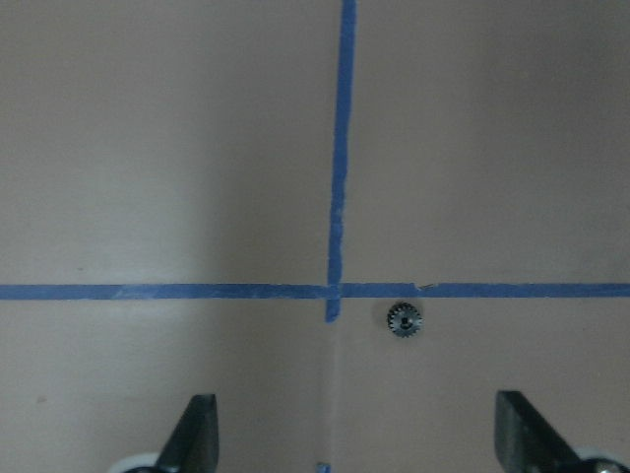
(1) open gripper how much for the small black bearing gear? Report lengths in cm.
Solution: 2.2 centimeters
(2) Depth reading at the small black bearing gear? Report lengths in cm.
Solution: 30.9 centimeters
